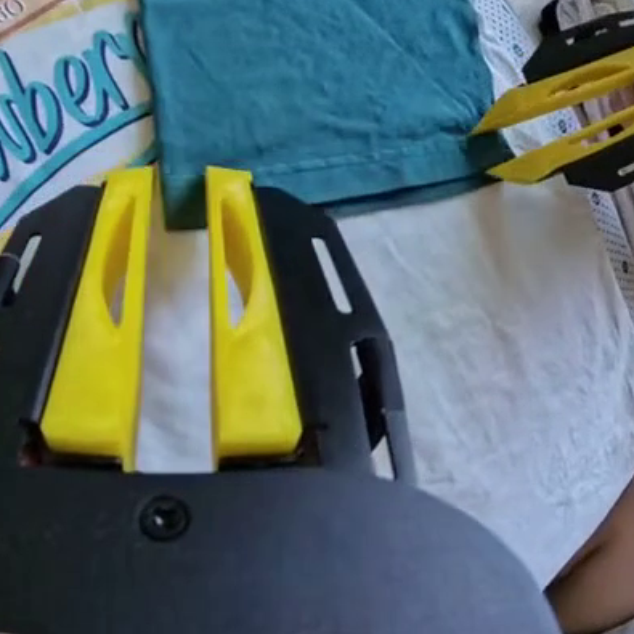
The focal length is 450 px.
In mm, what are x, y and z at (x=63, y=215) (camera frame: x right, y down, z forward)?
(-55, -20, 86)

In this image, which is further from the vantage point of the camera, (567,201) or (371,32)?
(567,201)

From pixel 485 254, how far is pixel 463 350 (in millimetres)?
52

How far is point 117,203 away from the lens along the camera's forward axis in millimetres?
94

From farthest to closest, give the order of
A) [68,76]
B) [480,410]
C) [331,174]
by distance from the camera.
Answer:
[480,410] > [331,174] > [68,76]

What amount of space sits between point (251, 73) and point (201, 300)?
0.349 feet

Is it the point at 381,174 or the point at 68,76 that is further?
the point at 381,174

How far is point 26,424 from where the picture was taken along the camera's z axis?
6.1 cm

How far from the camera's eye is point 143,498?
0.055 meters

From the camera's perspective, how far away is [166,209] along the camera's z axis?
0.168m

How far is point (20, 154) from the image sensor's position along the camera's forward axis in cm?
14.3

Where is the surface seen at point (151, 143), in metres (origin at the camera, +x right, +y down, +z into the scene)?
(-0.068, -0.071, 0.168)

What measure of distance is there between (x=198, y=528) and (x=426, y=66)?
9.82 inches

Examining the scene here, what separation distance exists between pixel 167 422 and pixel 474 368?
153 mm

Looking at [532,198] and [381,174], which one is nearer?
[381,174]

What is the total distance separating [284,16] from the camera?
7.59 inches

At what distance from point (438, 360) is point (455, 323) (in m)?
0.020

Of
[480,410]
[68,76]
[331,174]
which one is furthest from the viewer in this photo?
[480,410]

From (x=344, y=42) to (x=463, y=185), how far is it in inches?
3.90

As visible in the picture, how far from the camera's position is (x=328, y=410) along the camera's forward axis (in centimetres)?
7.6

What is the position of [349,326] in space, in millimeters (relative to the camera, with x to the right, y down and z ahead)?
(6, 2, 87)

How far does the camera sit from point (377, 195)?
213 millimetres

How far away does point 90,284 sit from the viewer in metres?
0.079
